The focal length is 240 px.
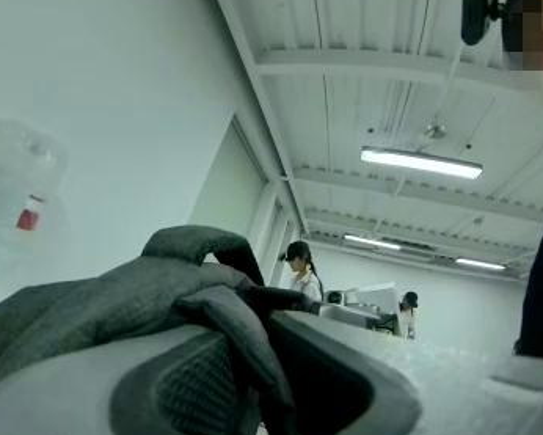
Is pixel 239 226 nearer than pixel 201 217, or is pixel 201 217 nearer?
pixel 201 217

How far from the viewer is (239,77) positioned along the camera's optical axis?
1816 millimetres

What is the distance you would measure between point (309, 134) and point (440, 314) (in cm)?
464.4

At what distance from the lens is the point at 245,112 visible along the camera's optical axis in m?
2.057

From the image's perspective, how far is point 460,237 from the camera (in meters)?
3.920

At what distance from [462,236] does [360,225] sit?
2.003 m

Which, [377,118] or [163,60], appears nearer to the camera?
[163,60]

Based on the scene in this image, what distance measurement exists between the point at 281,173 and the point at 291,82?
1.475m

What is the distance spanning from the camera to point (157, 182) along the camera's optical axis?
4.059 ft

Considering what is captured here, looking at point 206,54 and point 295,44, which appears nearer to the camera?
point 206,54

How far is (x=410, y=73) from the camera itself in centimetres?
130.6

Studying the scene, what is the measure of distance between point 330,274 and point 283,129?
3.440 meters

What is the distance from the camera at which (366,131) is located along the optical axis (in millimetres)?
2255

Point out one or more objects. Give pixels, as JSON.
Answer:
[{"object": "strap", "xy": [256, 377]}]

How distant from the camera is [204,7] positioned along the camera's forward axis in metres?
1.179

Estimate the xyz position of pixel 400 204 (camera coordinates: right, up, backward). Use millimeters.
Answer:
(2032, 178, -3484)

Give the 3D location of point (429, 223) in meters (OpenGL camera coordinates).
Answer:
(2.770, -0.140, -3.777)

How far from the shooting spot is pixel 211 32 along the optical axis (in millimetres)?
1320
